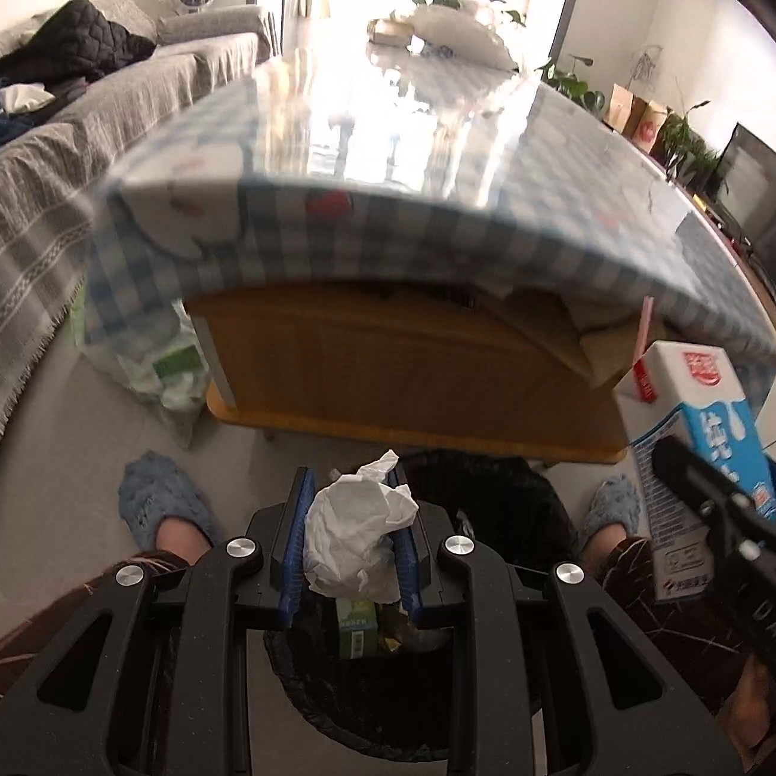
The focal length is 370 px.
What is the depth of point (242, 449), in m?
0.573
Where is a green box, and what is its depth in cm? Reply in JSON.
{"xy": [356, 615], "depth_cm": 37.6}
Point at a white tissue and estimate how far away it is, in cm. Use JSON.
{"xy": [349, 559], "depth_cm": 9.0}
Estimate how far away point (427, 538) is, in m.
0.082
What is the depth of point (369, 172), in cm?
16.3
